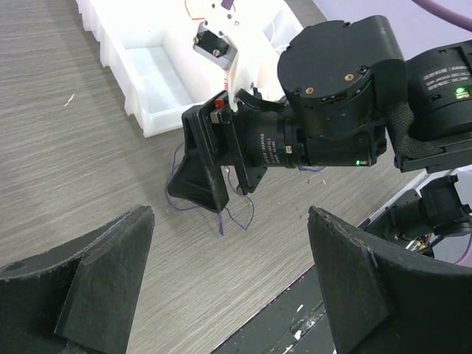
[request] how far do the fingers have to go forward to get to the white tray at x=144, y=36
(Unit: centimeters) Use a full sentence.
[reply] Only counting the approach direction, the white tray at x=144, y=36 is forward of the fingertip plane by 38.1 cm.
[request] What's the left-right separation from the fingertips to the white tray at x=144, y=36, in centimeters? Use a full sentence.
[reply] The sideways correction needed to align the end effector with the white tray at x=144, y=36 is 13.8 cm to the left.
